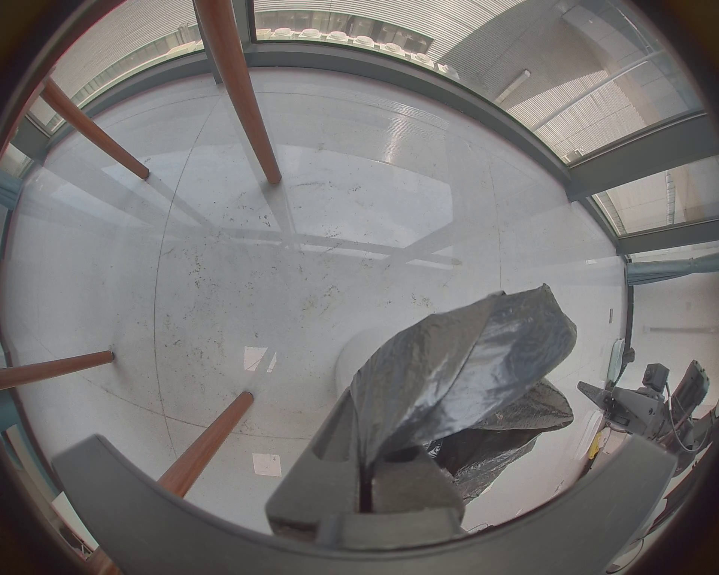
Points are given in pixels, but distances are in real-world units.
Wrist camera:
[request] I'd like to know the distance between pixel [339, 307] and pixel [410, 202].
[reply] 289 mm
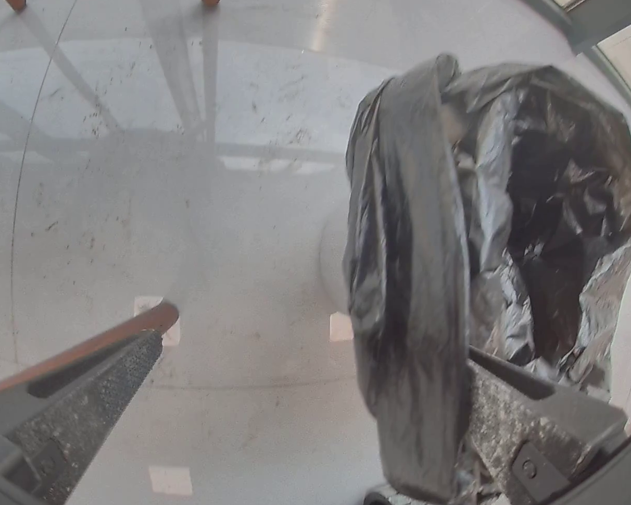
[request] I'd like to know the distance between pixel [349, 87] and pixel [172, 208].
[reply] 293 mm
